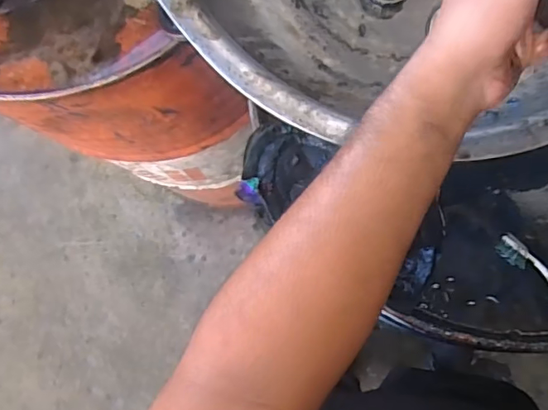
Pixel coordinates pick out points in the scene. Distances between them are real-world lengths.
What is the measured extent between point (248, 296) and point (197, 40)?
0.22 metres

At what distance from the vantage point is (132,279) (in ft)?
4.87

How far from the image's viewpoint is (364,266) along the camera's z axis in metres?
0.29

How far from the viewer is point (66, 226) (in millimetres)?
1541

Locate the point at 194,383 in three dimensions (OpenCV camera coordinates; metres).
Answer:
(-0.041, 0.095, 0.269)

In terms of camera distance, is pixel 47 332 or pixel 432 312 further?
pixel 47 332

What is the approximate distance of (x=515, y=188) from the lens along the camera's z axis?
50.4 cm

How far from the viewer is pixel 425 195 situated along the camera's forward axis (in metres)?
0.31

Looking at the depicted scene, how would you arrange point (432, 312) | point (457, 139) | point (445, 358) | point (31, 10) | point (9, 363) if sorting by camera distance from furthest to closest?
point (9, 363) > point (445, 358) > point (31, 10) > point (432, 312) > point (457, 139)

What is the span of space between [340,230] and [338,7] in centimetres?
34.4

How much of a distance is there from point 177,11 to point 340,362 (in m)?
0.29

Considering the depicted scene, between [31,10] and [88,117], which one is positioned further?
[88,117]

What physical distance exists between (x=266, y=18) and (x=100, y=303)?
1.16 meters

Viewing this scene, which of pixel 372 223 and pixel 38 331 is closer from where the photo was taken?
pixel 372 223

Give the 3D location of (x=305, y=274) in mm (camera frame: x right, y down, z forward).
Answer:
(19, 40, 281)

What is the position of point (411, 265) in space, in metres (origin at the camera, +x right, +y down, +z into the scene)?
(0.138, 0.061, 0.494)

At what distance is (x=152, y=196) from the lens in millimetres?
1523

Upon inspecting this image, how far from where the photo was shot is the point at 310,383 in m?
0.28

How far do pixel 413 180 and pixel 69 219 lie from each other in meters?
1.41

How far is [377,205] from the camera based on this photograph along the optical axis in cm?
29.5

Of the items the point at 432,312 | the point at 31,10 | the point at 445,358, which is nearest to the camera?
the point at 432,312

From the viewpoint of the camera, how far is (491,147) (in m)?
0.39

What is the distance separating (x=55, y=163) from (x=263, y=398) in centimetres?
149.0
